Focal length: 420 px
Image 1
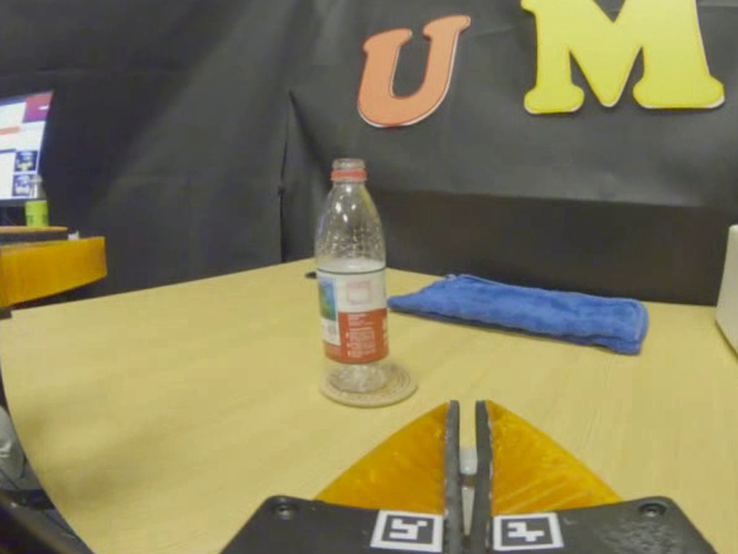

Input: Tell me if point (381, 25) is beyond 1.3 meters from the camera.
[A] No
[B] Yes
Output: A
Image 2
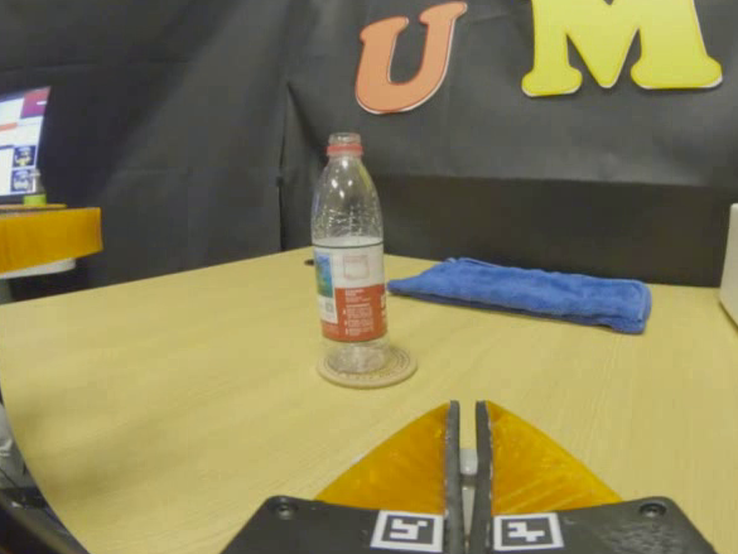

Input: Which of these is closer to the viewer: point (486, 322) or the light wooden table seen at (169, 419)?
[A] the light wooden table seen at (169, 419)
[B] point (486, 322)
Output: A
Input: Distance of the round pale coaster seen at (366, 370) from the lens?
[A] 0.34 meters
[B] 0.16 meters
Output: A
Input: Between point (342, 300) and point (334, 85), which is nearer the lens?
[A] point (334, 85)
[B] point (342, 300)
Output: B
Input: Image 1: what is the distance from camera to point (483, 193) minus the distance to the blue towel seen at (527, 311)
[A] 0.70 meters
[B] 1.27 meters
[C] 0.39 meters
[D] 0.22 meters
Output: D
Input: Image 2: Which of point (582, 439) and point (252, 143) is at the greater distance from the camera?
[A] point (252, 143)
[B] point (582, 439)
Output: A
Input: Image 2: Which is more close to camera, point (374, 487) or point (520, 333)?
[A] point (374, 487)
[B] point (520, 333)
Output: A
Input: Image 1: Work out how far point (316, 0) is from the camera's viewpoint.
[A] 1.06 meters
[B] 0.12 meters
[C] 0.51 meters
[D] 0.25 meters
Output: A
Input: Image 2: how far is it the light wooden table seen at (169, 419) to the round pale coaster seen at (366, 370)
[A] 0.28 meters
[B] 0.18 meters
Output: B
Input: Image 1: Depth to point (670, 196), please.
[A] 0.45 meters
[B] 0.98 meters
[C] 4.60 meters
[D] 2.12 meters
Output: A
